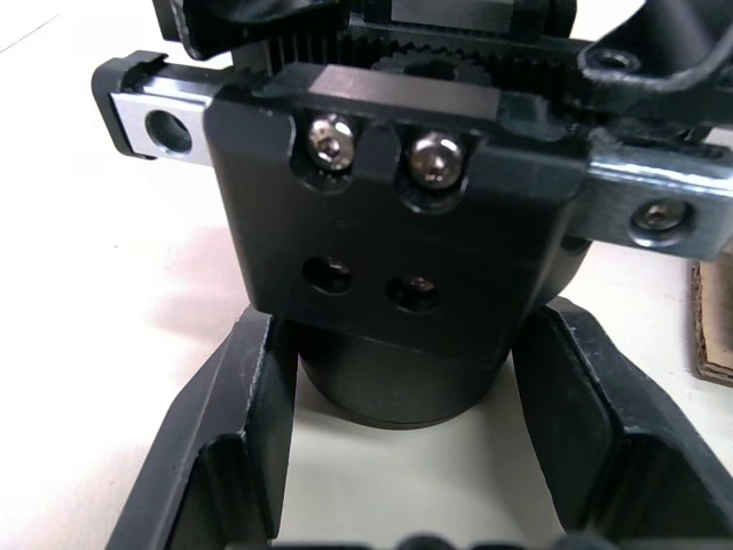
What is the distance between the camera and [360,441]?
0.086 meters

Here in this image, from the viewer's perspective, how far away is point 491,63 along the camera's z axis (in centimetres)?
6.1

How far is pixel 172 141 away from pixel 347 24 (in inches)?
1.18

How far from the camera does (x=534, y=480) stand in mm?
81

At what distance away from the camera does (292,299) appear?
6.1cm

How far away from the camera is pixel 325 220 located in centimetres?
5.2

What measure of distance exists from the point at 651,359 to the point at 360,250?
7.9 centimetres

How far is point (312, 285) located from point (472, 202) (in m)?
0.023

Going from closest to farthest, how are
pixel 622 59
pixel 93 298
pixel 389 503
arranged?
pixel 622 59
pixel 389 503
pixel 93 298

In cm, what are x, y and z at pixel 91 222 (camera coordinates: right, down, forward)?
(-7.8, -1.4, 12.7)

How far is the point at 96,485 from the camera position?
0.081m

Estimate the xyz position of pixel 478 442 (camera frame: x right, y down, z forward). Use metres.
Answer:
(0.021, 0.032, 0.086)

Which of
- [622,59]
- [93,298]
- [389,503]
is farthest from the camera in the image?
[93,298]

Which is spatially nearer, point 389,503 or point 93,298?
point 389,503

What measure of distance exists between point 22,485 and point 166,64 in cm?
7.8

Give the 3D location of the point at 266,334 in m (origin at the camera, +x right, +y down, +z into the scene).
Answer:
(-0.016, 0.010, 0.072)

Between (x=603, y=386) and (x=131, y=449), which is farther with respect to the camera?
(x=131, y=449)

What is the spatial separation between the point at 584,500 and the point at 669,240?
38mm

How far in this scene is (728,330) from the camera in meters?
0.095

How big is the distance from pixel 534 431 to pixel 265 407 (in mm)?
47

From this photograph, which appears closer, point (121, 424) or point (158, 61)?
point (158, 61)

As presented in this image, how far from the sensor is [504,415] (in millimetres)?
90

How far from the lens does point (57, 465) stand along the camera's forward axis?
0.083m
